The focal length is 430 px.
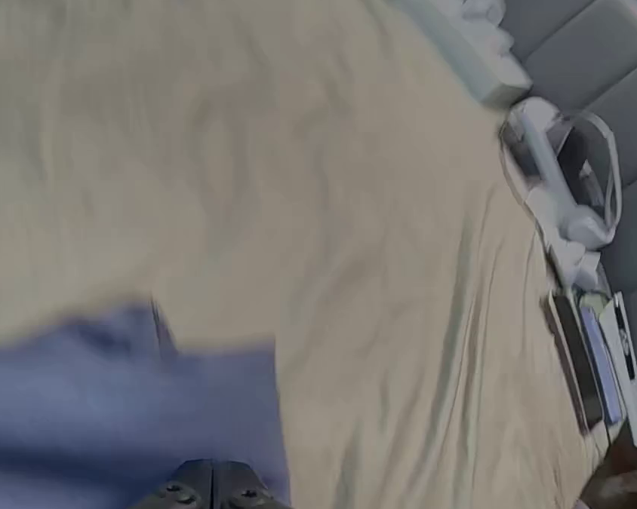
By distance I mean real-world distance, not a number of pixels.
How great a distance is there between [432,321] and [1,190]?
0.273m

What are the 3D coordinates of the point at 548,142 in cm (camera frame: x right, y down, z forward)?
(36.4, -17.3, 60.8)

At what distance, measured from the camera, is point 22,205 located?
0.509 ft

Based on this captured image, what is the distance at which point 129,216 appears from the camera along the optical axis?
0.618 ft

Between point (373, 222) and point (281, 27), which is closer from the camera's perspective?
point (373, 222)

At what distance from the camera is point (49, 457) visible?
118mm

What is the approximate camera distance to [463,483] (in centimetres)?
24.2

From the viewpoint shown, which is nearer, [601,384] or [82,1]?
[82,1]

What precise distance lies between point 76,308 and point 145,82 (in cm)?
15.4

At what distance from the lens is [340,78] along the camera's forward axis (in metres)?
0.393

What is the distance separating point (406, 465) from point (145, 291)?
168mm

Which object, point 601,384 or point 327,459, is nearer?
point 327,459

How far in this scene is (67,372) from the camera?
0.449 ft

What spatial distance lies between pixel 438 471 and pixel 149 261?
204 millimetres

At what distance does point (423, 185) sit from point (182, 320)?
274 mm

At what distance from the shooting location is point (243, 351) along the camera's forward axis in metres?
0.193

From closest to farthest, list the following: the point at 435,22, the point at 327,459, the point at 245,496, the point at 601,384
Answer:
the point at 245,496
the point at 327,459
the point at 601,384
the point at 435,22

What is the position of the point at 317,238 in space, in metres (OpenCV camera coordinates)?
(-0.001, -0.010, 0.262)

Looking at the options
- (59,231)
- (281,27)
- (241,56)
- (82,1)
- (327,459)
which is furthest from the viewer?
(281,27)

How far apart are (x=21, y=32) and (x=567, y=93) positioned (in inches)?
34.24

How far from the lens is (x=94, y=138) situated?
195mm

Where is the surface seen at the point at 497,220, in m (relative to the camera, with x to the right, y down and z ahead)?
(0.203, -0.039, 0.464)

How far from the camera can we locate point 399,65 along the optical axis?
1.718 ft
